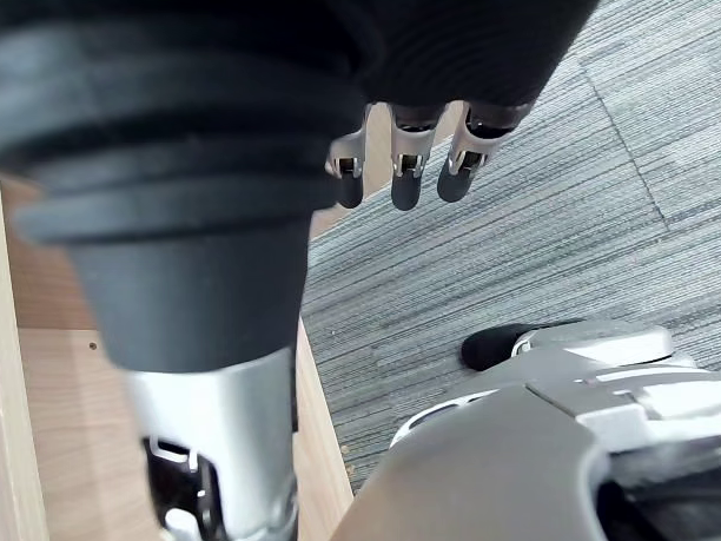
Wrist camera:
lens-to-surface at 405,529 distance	9 centimeters
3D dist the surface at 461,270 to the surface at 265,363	56 centimeters
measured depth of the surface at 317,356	67 centimeters
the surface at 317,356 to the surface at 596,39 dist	71 centimeters
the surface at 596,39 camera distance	58 centimeters
